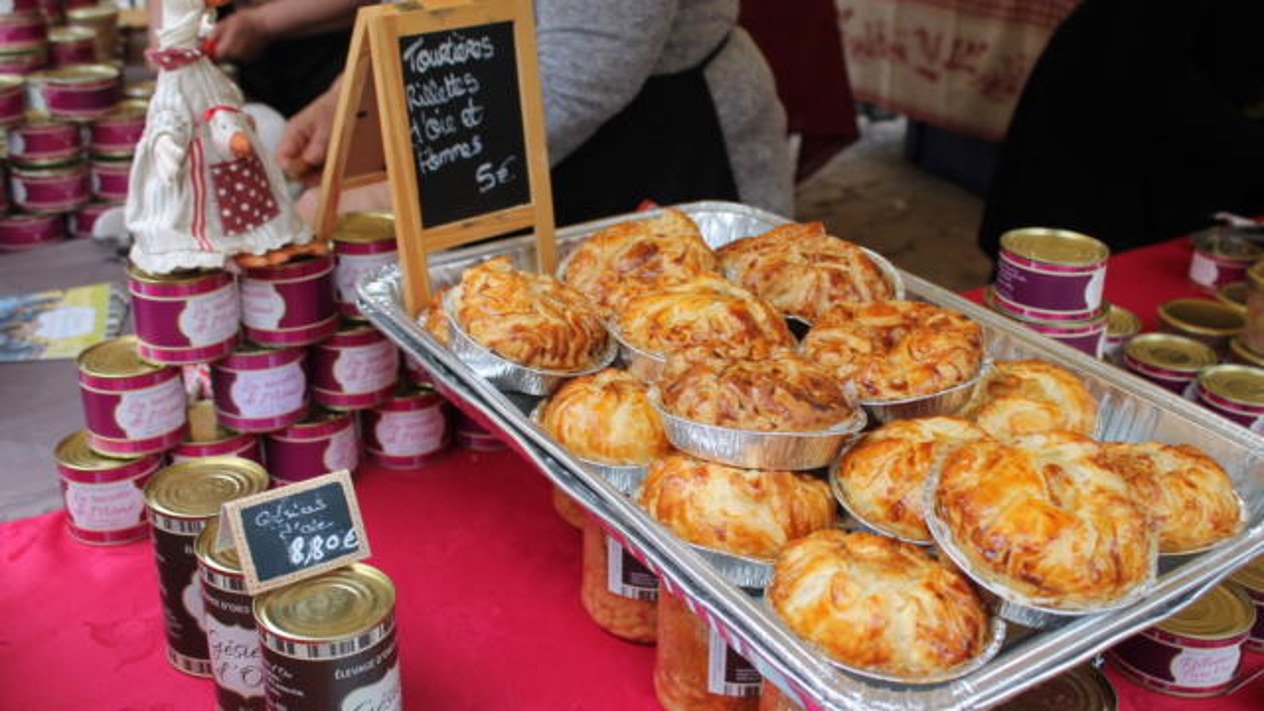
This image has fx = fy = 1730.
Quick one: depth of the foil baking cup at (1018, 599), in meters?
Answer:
0.901 m
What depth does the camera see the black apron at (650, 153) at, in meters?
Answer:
1.622 m
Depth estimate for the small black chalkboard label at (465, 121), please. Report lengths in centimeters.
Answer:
123.4 cm
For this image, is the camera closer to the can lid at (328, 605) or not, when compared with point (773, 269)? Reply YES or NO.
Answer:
YES
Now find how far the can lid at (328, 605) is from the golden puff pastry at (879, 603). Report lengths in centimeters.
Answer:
28.3 cm
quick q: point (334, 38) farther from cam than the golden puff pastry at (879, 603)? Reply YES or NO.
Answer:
YES
